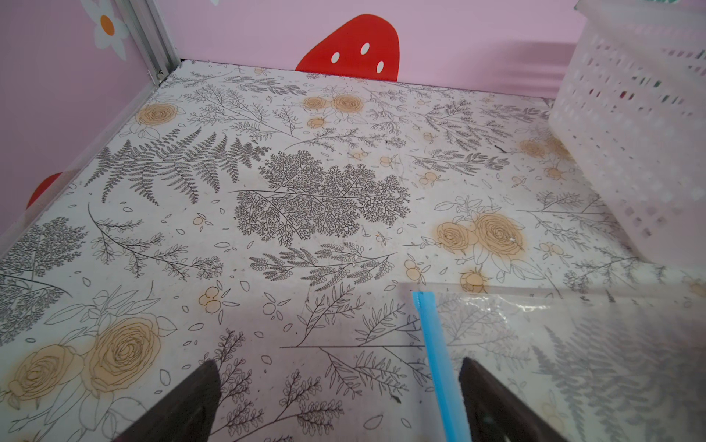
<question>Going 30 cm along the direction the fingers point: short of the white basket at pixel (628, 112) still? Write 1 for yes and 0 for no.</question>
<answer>0</answer>
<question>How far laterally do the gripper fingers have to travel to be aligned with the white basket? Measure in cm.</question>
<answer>23.2 right</answer>
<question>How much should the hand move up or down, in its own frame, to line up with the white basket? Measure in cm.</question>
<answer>7.9 up</answer>
